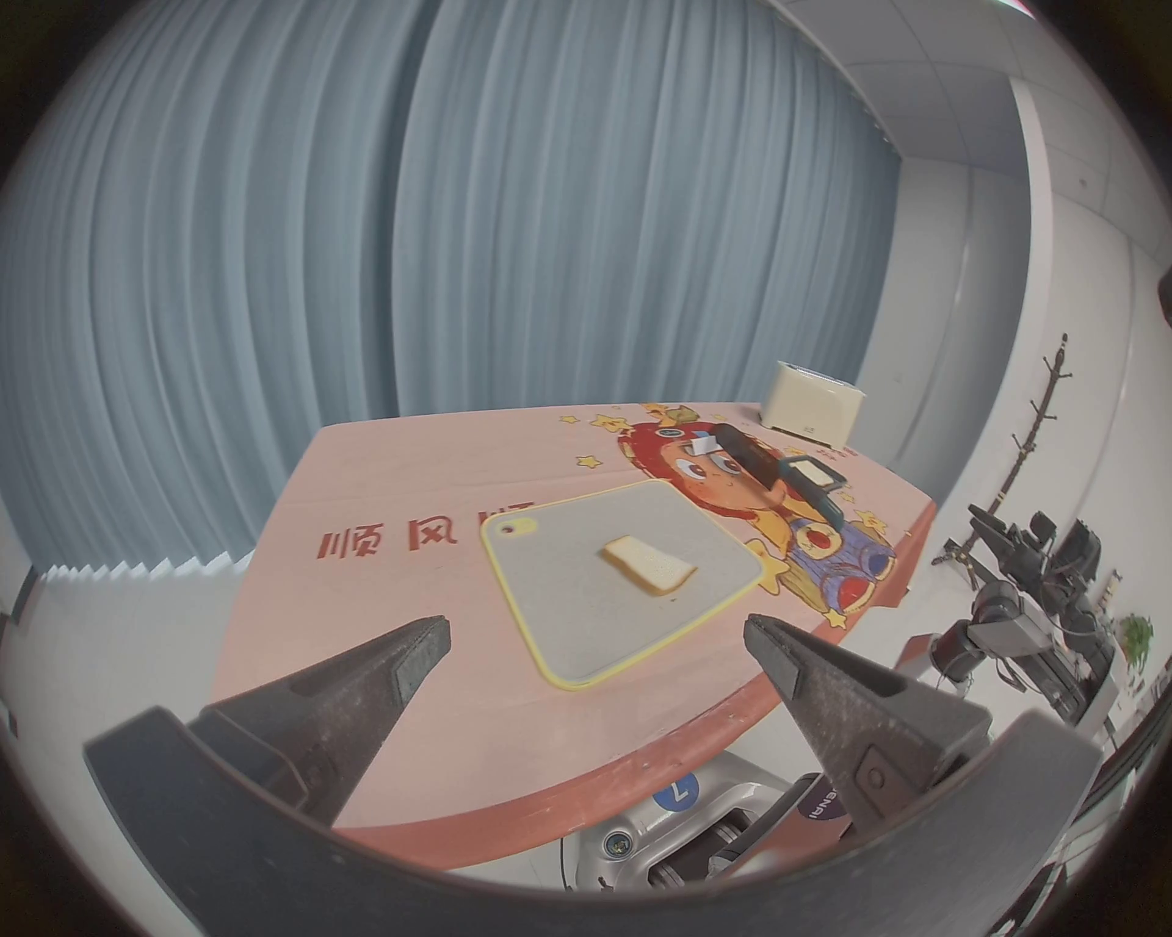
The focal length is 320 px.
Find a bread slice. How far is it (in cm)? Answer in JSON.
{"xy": [649, 567], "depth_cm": 28.4}
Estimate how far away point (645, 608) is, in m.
0.256
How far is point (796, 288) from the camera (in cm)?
140.2
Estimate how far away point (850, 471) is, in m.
0.579
